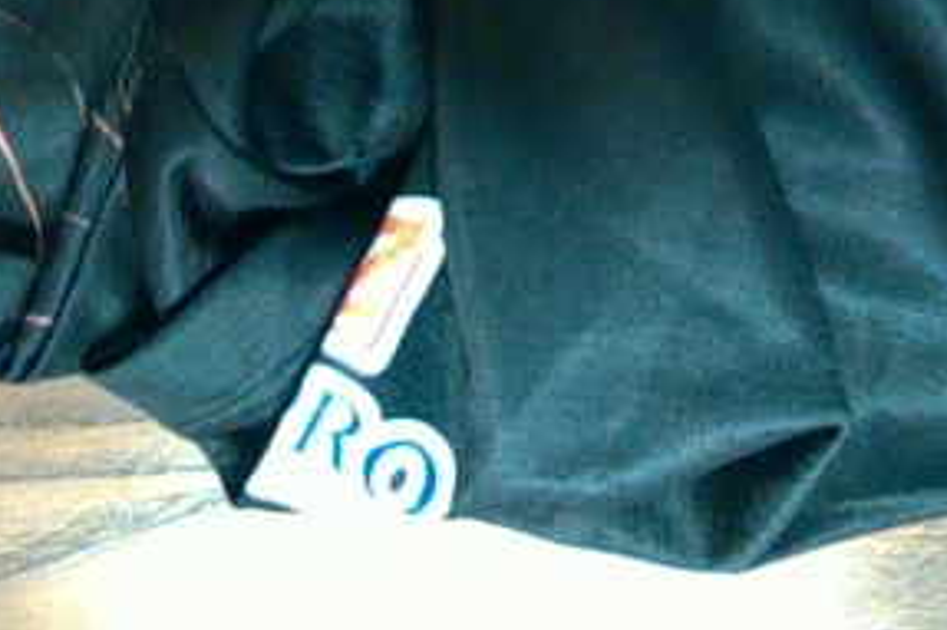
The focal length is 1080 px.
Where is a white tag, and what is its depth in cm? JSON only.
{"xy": [354, 463], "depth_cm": 16.5}
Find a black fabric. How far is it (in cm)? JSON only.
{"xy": [905, 265], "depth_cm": 16.0}
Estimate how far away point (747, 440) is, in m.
0.157
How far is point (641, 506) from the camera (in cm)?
16.9
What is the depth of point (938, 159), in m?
0.155
